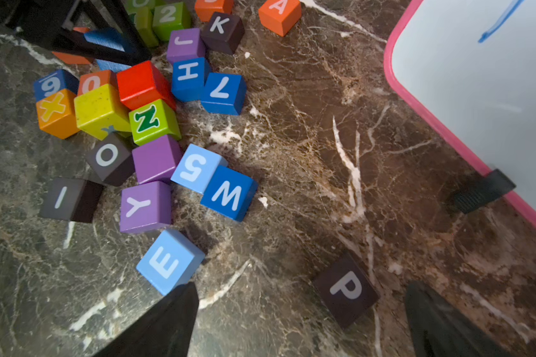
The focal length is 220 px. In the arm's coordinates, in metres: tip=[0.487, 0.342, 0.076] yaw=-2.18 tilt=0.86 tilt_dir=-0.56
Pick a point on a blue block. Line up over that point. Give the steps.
Blue block: at (169, 264)
Where the gripper would land: (302, 286)
Gap right in the picture ≈ -0.088 m
Gap up in the picture ≈ 0.012 m
Picture right, in the arm's axes = (cos(yaw), sin(yaw)) = (cos(-2.18), sin(-2.18)) = (-0.572, -0.820)
Picture up, in the arm's axes = (-sin(yaw), cos(yaw)) = (0.820, -0.572)
Move = gap right × picture right + gap up × picture up = -0.088 × (-0.572, -0.820) + 0.012 × (0.820, -0.572) = (0.060, 0.065) m
New position = tip + move = (0.487, 0.342) + (0.060, 0.065) = (0.547, 0.407) m
Distance to move = √(0.060² + 0.065²) = 0.088 m
Lined up before moving (within 0.02 m)? 0.088 ≥ 0.02, so no
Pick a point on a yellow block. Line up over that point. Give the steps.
Yellow block: at (102, 117)
Where the gripper would land: (302, 286)
Gap right in the picture ≈ -0.152 m
Gap up in the picture ≈ 0.110 m
Picture right, in the arm's axes = (cos(yaw), sin(yaw)) = (cos(-2.18), sin(-2.18)) = (-0.572, -0.820)
Picture up, in the arm's axes = (-sin(yaw), cos(yaw)) = (0.820, -0.572)
Move = gap right × picture right + gap up × picture up = -0.152 × (-0.572, -0.820) + 0.110 × (0.820, -0.572) = (0.177, 0.062) m
New position = tip + move = (0.487, 0.342) + (0.177, 0.062) = (0.664, 0.404) m
Distance to move = √(0.177² + 0.062²) = 0.188 m
Lined up before moving (within 0.02 m)? 0.188 ≥ 0.02, so no
